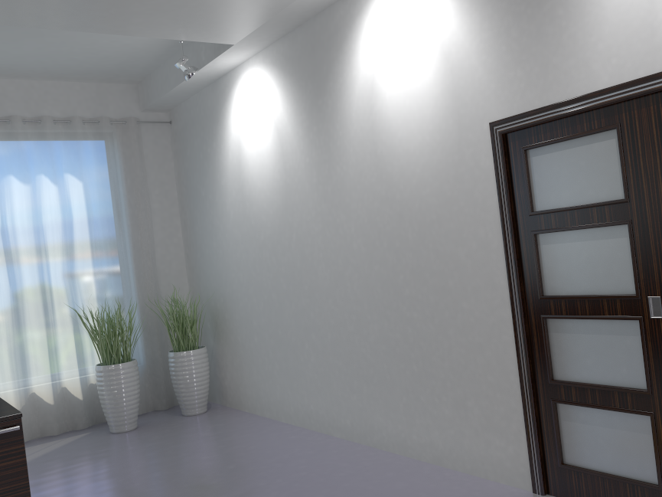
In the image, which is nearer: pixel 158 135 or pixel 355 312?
pixel 355 312

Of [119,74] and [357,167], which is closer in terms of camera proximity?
[357,167]

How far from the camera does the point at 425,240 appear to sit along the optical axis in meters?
4.28

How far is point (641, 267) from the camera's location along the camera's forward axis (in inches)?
123

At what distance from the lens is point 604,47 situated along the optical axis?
3.15 m

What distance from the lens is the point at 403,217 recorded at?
4427mm

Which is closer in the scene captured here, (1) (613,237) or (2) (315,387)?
(1) (613,237)

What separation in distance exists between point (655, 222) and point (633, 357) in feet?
2.15

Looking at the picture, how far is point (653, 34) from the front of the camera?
2.95 metres

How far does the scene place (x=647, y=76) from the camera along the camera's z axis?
2.98 m

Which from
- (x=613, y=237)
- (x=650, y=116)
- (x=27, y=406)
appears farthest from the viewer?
(x=27, y=406)

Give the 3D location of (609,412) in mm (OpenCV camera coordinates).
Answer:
(1379, 811, 3344)

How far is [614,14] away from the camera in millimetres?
3087

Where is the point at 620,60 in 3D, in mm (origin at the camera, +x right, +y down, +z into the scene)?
(1317, -853, 3087)

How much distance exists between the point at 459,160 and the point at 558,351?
1.21 m

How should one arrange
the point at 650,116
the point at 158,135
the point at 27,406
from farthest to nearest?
the point at 158,135, the point at 27,406, the point at 650,116

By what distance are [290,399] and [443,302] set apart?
222cm

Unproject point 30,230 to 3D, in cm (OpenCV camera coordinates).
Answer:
(-290, -18, 657)

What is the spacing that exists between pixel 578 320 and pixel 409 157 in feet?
4.92

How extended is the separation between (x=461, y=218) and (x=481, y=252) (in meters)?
0.24

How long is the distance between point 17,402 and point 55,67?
3183mm

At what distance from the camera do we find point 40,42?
576 centimetres

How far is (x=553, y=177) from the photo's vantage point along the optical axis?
3486 millimetres
